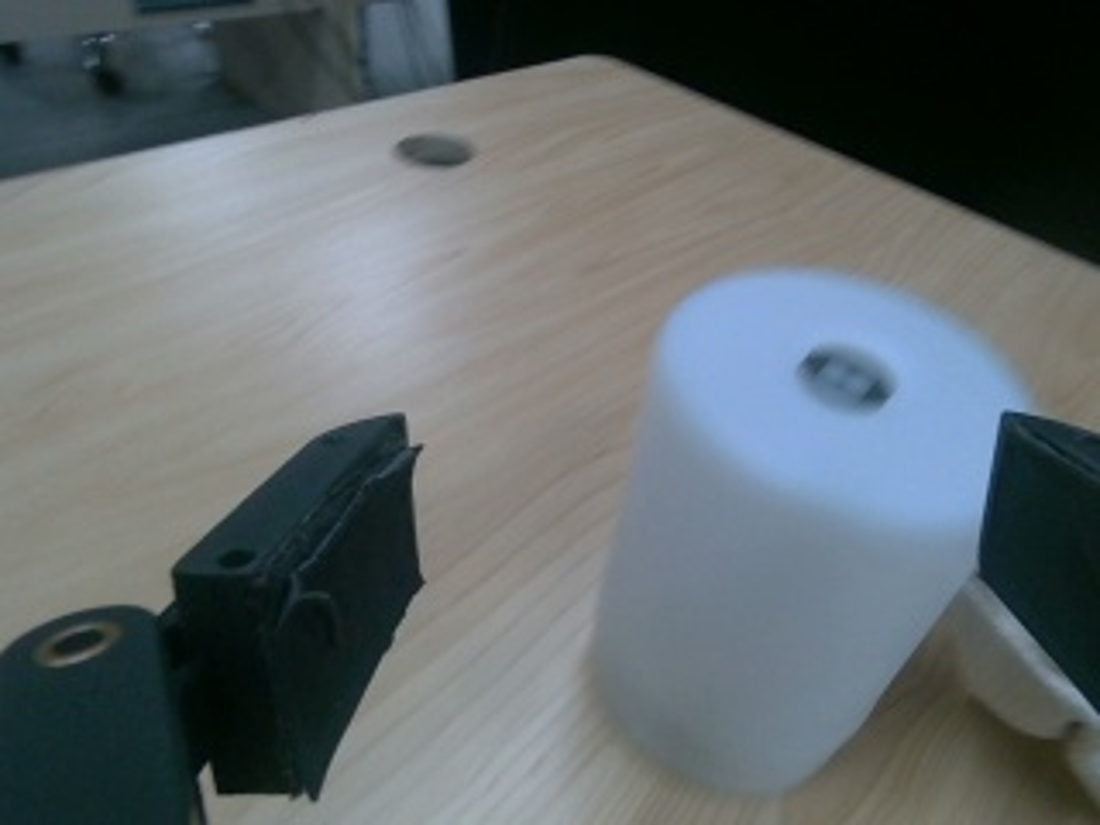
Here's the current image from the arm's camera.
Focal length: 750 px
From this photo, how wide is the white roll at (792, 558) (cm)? 7.3
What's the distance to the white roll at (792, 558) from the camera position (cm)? 14.3
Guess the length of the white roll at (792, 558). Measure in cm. 13.8
